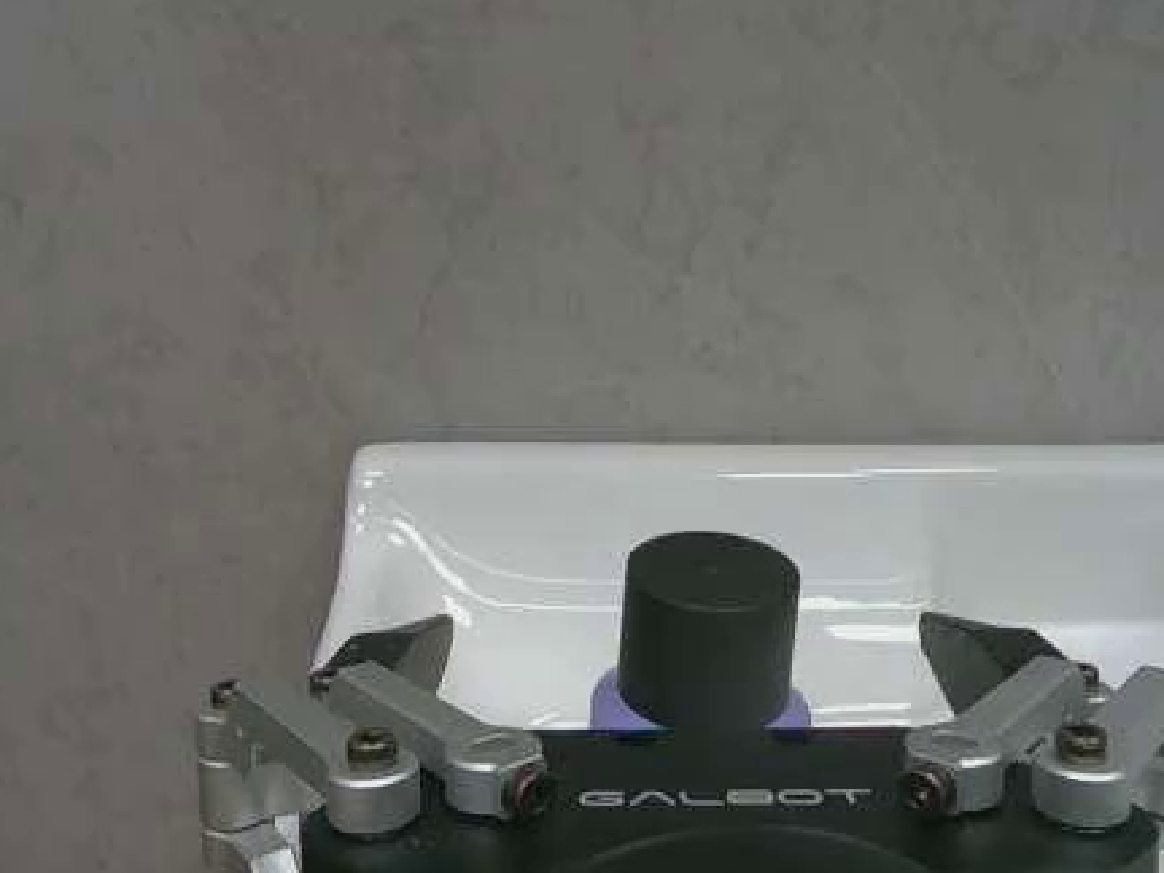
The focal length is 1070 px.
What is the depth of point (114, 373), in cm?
38.4
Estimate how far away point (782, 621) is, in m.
0.199
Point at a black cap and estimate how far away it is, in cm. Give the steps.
Location: (712, 618)
Edge pixels: (621, 624), (792, 638)
Apparent size = sqrt((792 - 621)^2 + (638 - 624)^2) = 172 px
Real size: about 3.3 cm
Distance from the camera = focal length * real size / apparent size = 1070 * 3.3 / 172 = 20.5 cm
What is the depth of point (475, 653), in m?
0.358
